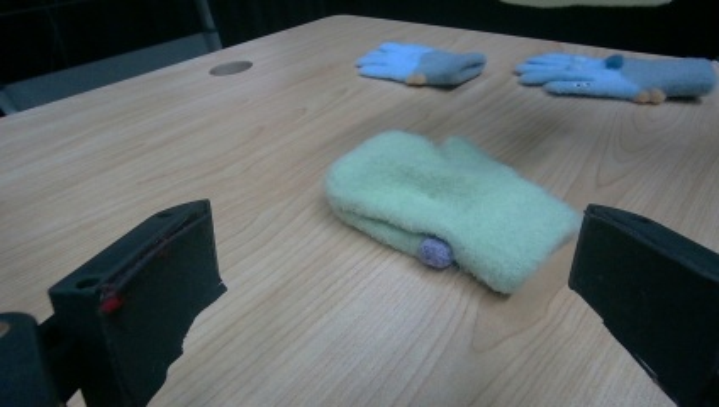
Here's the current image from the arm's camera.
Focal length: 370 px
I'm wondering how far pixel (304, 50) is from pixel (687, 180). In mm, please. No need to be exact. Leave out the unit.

400

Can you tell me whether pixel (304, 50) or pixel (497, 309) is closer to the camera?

pixel (497, 309)

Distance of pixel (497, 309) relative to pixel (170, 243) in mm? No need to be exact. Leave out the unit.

123

